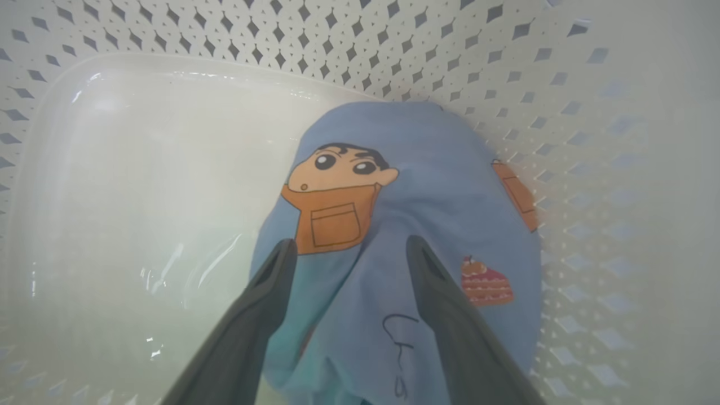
**Under 80 millimeters from the camera, the basket located at (394, 45)?**
No

**depth from camera for the surface at (177, 353)
No need to be exact.**
It's roughly 167 millimeters from the lens.

**Let me know the depth of the surface at (308, 94). No need to be exact.**
Its depth is about 180 millimeters.

**Report the depth value at the surface at (215, 112). No need to be exact.**
The camera is 175 millimeters from the surface at (215, 112).

**Tell me the distance between the surface at (177, 353) and the basket located at (394, 45). No need to be exact.**
Straight line: 218 millimeters.

**Depth to the surface at (74, 380), please. No need to be exact.**
It's 142 millimeters away.

